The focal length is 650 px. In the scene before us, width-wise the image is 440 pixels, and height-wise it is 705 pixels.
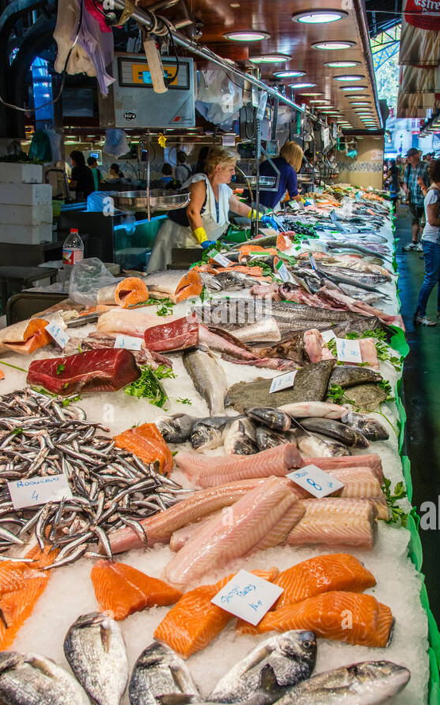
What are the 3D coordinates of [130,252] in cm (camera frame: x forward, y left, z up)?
(1082, 149, 168)

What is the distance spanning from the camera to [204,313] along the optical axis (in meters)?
4.57

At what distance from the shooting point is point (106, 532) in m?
2.27

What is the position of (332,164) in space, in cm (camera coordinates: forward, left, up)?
(2410, -421, 702)

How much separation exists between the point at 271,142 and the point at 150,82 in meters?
5.61

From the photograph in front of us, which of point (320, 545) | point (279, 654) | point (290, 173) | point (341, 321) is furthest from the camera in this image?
point (290, 173)

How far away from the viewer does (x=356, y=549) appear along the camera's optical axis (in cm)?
221

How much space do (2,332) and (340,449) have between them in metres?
2.28

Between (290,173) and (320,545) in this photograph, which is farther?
(290,173)

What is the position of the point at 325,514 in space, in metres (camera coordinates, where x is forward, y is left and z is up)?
(2.26, -0.37, -0.57)

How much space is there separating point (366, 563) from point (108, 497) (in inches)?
38.0

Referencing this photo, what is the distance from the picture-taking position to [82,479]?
8.28 ft

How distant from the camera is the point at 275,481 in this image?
2335 millimetres

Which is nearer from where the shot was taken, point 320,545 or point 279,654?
point 279,654

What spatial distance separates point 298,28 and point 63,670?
21.3 ft

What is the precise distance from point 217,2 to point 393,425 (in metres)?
4.24

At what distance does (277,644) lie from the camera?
1.71 meters

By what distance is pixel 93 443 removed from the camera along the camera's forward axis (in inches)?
109

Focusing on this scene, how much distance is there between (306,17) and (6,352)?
13.9 feet

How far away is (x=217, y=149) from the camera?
7.33 metres

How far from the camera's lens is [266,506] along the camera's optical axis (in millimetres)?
2219

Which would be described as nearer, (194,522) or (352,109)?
(194,522)

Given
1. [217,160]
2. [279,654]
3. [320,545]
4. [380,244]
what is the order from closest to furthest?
[279,654] < [320,545] < [217,160] < [380,244]
